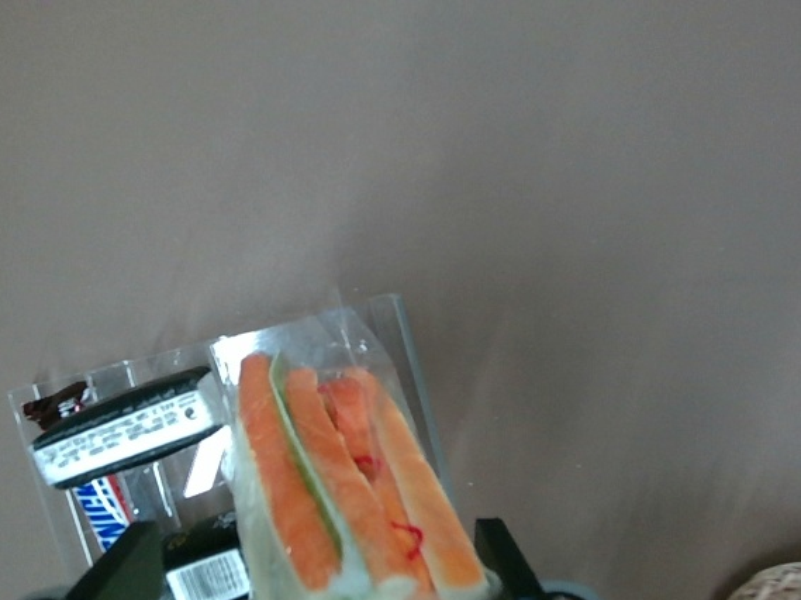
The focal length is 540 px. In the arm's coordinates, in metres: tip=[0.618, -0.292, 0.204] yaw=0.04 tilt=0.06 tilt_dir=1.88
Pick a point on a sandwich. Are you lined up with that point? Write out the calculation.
Sandwich: at (352, 492)
Spot straight below the gripper: (322, 525)
Offset right in the picture ≈ 0.010 m
Offset up in the picture ≈ 0.017 m
Picture right, in the arm's axes = (cos(yaw), sin(yaw)) = (cos(0.04), sin(0.04)) = (0.999, 0.040)
Picture up, in the arm's axes = (-sin(yaw), cos(yaw)) = (-0.040, 0.999)
Move = offset right × picture right + offset up × picture up = 0.010 × (0.999, 0.040) + 0.017 × (-0.040, 0.999) = (0.009, 0.017) m
New position = tip + move = (0.618, -0.292) + (0.009, 0.017) = (0.627, -0.275) m
Length of the move = √(0.009² + 0.017²) = 0.019 m
Lined up (within 0.02 m)? 0.019 < 0.02, so yes
